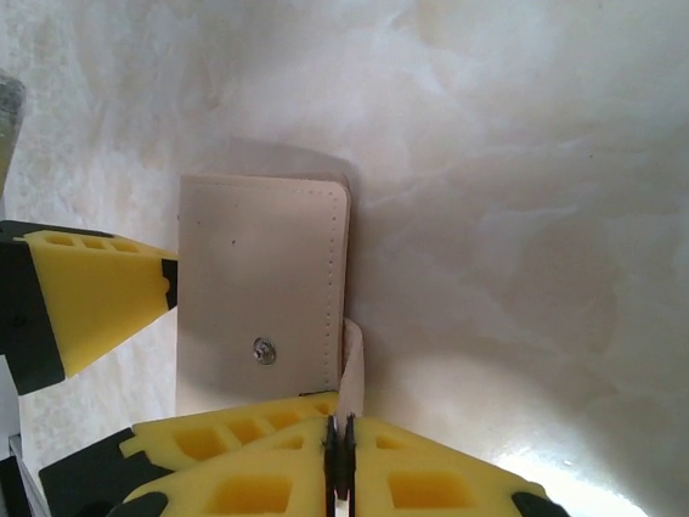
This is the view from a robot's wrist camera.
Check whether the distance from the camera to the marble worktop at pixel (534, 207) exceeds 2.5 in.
yes
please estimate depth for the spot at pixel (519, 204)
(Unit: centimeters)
10.0
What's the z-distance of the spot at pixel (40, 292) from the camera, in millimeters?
154
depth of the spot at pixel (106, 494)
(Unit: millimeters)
78
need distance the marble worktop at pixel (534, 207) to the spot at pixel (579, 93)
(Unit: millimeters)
23
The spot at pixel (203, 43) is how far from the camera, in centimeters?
18.9
